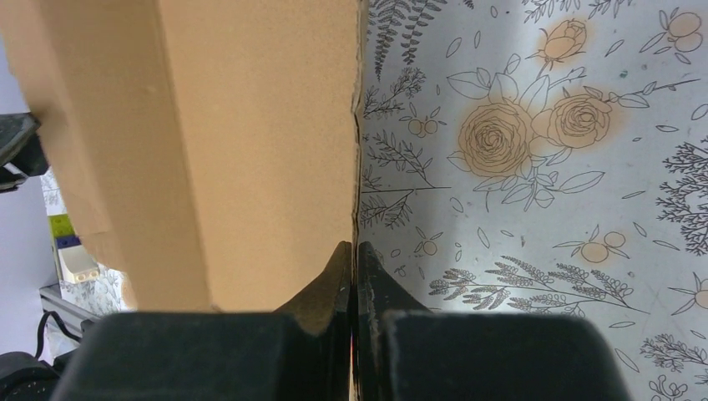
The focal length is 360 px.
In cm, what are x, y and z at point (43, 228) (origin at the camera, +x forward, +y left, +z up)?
(68.3, 60.0, -4.6)

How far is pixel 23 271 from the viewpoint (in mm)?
669

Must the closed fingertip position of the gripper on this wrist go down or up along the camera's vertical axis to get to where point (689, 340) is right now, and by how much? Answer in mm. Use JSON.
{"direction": "down", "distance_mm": 45}

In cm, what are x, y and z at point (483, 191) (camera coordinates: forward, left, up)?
(20.8, -7.3, 0.7)

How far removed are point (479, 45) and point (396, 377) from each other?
20.5 centimetres

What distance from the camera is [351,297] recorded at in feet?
0.305

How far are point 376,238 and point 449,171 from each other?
7.0cm

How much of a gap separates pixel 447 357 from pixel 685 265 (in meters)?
0.195

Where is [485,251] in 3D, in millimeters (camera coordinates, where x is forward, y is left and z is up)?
(213, -76, -28)

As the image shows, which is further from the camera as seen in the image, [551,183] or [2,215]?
[2,215]

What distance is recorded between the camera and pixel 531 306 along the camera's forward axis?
20.3 cm

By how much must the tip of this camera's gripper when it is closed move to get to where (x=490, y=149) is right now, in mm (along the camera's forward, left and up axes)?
(53, -75, 49)

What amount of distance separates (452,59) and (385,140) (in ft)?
0.206

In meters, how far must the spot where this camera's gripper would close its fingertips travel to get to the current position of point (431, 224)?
0.093

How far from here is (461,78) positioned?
0.673 ft

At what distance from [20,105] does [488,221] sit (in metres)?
0.799

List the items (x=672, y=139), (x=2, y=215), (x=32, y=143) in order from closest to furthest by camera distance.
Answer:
(x=672, y=139)
(x=32, y=143)
(x=2, y=215)

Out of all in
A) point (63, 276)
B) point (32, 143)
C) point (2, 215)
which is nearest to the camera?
point (32, 143)

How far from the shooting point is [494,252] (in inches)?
8.26

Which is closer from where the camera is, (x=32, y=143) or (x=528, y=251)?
(x=528, y=251)

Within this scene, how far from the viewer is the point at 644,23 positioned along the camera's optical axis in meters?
0.159

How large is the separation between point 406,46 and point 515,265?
5.71 inches

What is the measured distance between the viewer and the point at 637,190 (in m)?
0.169

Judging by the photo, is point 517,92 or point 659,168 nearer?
point 659,168

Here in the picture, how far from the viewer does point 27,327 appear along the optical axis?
2.240 ft

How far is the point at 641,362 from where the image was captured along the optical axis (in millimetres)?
178

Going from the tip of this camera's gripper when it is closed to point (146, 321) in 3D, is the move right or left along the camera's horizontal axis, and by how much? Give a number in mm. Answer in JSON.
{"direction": "left", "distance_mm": 19}
